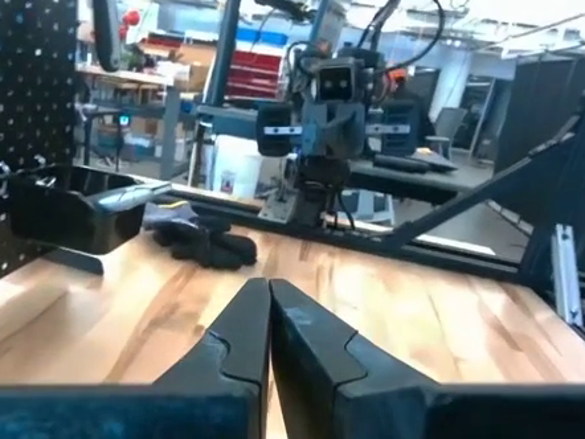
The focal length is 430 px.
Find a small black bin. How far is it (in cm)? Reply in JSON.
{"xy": [74, 202], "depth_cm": 36.4}
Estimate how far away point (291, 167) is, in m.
0.72
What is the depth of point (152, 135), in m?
3.29
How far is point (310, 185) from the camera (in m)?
0.71
